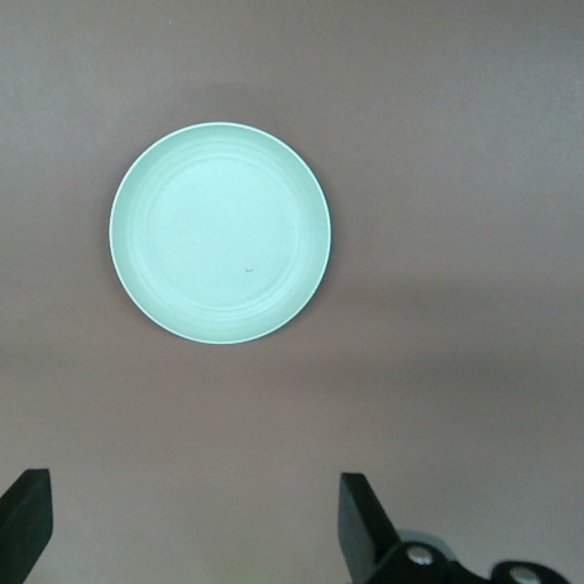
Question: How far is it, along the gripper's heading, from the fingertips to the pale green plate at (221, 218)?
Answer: 0.36 meters

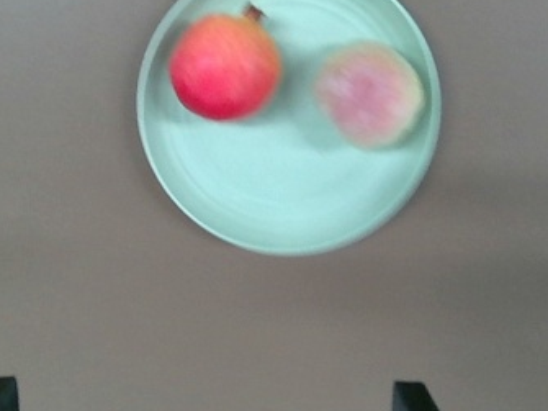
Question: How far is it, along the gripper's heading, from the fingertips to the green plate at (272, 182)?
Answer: 0.34 meters

